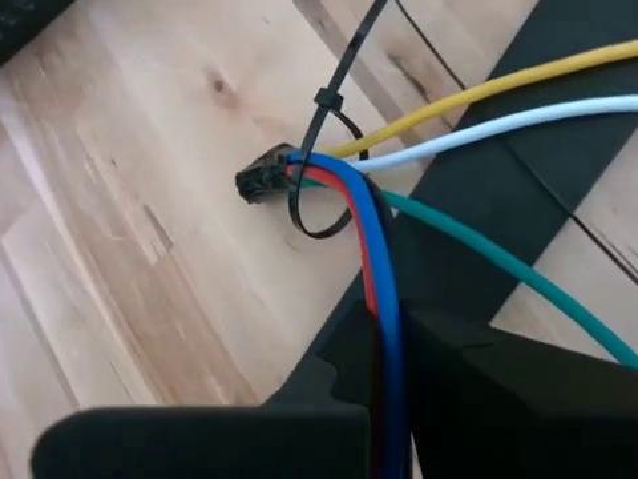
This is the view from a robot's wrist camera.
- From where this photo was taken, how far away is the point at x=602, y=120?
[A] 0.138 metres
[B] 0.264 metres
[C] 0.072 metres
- [A] 0.138 metres
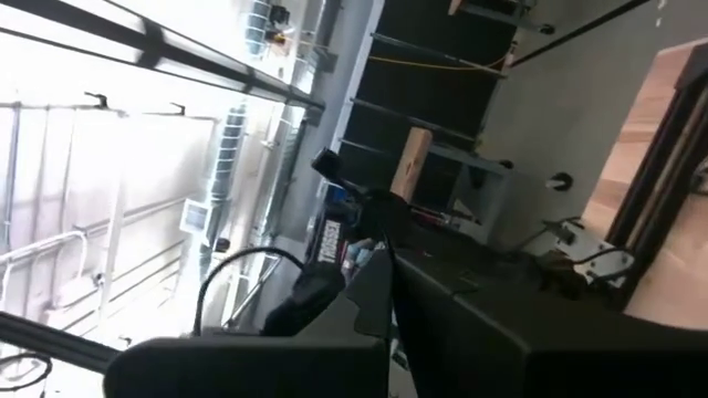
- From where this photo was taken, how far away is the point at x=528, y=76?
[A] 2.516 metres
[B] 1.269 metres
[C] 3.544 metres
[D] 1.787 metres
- [C] 3.544 metres
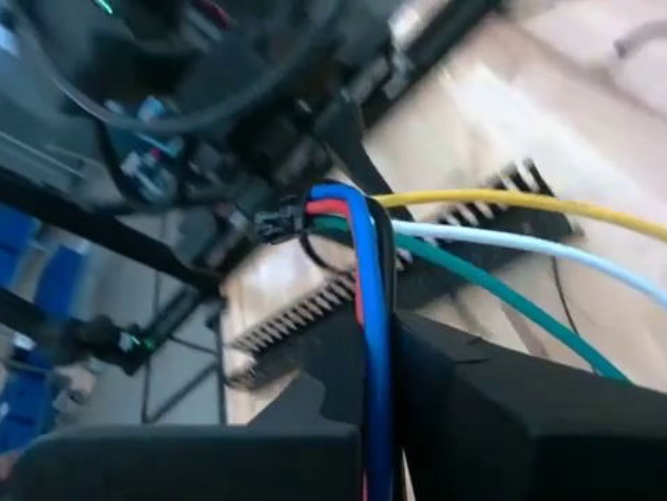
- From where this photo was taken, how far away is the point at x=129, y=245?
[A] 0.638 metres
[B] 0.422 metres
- [A] 0.638 metres
